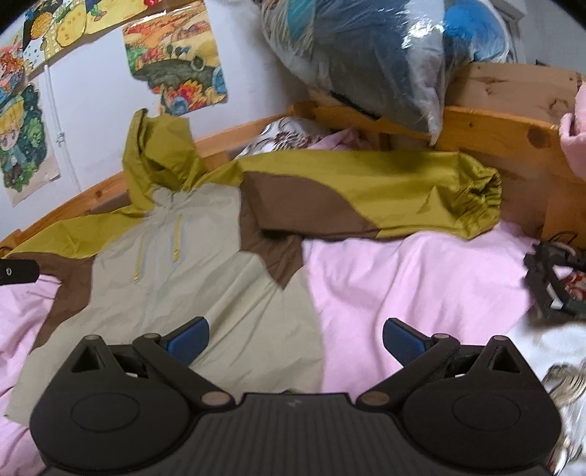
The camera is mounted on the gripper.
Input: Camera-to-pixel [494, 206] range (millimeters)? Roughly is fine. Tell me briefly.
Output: Roughly 240 mm from the viewpoint.
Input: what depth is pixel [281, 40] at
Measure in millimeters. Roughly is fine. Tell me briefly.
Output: I'd estimate 401 mm.
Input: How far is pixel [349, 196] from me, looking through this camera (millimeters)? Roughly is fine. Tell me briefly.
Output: Roughly 328 mm.
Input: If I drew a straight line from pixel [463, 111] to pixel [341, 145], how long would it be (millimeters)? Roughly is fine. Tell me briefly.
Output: Around 273 mm.
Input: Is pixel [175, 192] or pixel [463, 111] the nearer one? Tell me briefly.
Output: Pixel [463, 111], I think.
